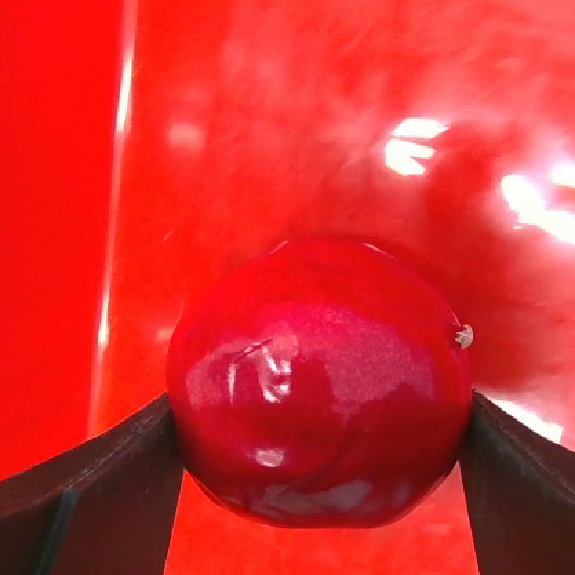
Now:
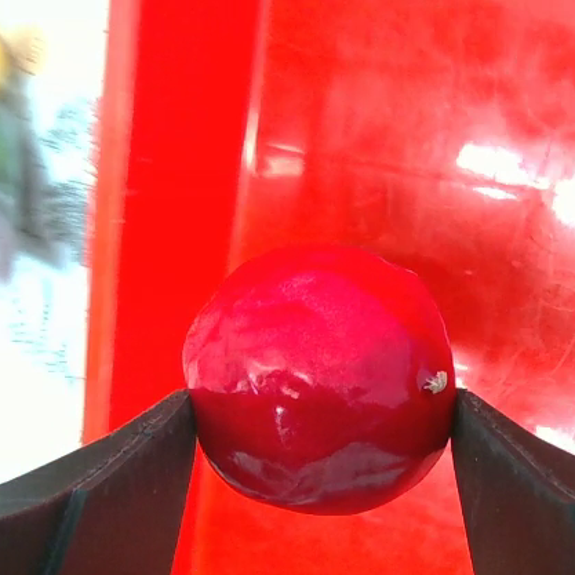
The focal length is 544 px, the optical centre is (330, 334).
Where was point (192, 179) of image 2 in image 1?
[27, 261]
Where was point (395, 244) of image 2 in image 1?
hidden
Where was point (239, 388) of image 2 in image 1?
moved
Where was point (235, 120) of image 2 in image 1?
[91, 174]
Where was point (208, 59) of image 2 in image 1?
[41, 106]
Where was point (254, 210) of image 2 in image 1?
[124, 281]
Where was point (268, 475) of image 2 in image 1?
moved
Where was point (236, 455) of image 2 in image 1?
moved
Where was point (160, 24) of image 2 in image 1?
out of view
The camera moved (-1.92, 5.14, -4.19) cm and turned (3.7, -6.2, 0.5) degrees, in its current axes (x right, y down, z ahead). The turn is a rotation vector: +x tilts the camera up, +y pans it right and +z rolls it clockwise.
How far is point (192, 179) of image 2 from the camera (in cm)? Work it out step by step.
Same point in image 1: (27, 261)
Lens distortion: small
Corrected for the turn = (27, 261) rotated by (-3.7, 6.2, -0.5) degrees = (101, 302)
Disparity in y = 302 - 179 = 123 px
Pixels from centre = 302 - 334 = -32 px
Depth = (focal length * move down - pixels from centre * move ahead) / disparity = (544 * 5.14 - (-32) * (-4.19)) / 123 = (2796.16 - 134.08) / 123 = 2662.08 / 123 = 21.6 cm
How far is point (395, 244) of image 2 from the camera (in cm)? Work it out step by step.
Same point in image 1: hidden, so can't triangulate
Estimated depth: about 23.3 cm
